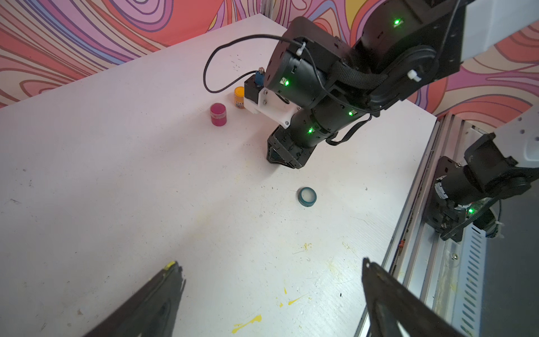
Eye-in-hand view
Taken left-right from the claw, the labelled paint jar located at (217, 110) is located 108 millimeters left.
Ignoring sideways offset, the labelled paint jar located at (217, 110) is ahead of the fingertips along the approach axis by 334 millimeters.
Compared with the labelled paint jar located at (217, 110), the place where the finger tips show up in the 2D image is lower.
